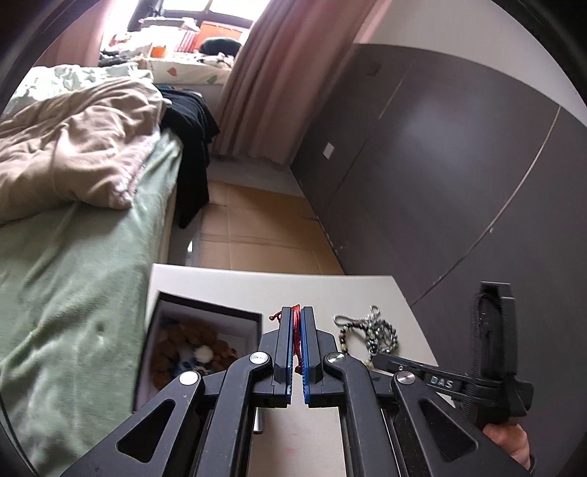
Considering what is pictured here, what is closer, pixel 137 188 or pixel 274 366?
pixel 274 366

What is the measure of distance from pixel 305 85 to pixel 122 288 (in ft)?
5.10

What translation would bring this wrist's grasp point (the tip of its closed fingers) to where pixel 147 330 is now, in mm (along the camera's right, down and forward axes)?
(-124, 28, 22)

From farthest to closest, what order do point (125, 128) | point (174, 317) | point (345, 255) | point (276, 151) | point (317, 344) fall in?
1. point (276, 151)
2. point (345, 255)
3. point (125, 128)
4. point (174, 317)
5. point (317, 344)

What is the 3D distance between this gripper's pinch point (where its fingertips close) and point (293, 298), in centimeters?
18.9

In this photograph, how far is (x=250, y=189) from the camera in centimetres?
132.6

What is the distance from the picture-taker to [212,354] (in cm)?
19.5

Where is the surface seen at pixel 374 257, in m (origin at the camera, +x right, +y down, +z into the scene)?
(0.346, 0.013, 0.943)

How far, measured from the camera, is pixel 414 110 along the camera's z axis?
0.74 metres

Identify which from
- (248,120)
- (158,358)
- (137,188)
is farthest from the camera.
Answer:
(248,120)

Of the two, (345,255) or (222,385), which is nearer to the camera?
(222,385)

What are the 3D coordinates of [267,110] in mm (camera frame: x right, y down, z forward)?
(-187, -970, 1295)

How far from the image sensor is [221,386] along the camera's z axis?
0.203ft

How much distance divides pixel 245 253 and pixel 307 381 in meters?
0.92

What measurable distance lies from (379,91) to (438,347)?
47.87 inches

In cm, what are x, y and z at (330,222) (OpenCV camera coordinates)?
(19.9, -18.3, 125.0)

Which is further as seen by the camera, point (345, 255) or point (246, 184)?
point (246, 184)

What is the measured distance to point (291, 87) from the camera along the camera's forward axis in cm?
120.0

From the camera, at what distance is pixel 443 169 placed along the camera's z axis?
0.65 m

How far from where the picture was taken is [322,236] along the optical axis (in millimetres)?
1265

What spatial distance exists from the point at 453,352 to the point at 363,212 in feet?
2.38

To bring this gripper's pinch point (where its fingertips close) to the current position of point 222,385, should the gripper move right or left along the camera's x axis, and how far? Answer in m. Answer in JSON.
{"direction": "left", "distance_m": 0.023}

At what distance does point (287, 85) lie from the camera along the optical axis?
1.19 m

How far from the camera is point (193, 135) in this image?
622mm

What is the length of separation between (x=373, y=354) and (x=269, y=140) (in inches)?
61.92

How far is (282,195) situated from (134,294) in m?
1.28

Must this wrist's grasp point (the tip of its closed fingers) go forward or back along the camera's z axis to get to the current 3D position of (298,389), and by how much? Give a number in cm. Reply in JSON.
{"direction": "forward", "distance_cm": 9.6}
